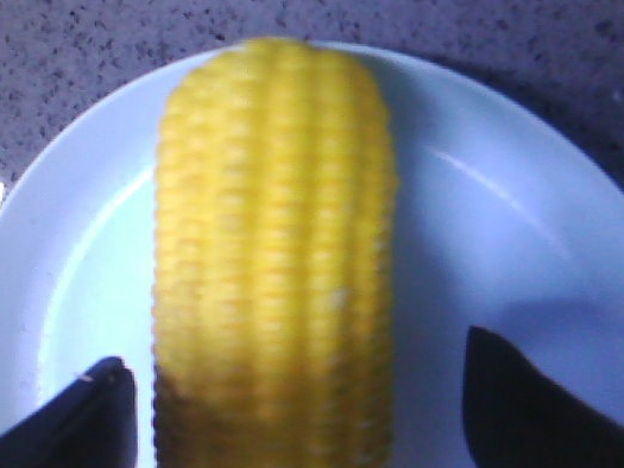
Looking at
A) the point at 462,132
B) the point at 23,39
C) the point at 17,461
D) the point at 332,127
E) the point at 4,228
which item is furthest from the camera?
the point at 23,39

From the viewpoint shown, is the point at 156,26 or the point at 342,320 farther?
the point at 156,26

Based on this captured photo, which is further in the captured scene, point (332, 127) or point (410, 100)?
point (410, 100)

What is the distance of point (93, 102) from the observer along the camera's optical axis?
17.0cm

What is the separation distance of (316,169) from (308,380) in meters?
0.038

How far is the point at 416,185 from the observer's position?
14.0 centimetres

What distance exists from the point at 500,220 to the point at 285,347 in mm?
61

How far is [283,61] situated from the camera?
109 millimetres

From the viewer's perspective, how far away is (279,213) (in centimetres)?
10.4

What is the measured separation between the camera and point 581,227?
0.125 metres

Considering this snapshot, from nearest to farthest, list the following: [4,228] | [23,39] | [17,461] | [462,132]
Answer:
[17,461]
[462,132]
[4,228]
[23,39]

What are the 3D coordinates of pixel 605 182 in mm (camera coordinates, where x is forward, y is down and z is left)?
(116, -10, -56)

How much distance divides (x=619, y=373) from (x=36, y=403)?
0.153 metres

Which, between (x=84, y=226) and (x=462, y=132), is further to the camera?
(x=84, y=226)

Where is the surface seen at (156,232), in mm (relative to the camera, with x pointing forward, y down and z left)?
(114, 0, 31)

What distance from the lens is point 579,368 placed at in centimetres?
13.3

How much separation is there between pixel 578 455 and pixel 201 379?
6.1cm

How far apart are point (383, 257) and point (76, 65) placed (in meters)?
0.113

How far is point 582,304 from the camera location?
0.132 m

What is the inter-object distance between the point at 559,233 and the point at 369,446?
0.061 m

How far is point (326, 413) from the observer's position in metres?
0.110

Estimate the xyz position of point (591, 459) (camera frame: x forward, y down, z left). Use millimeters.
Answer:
(76, 28, -35)

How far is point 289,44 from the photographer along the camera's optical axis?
113 mm
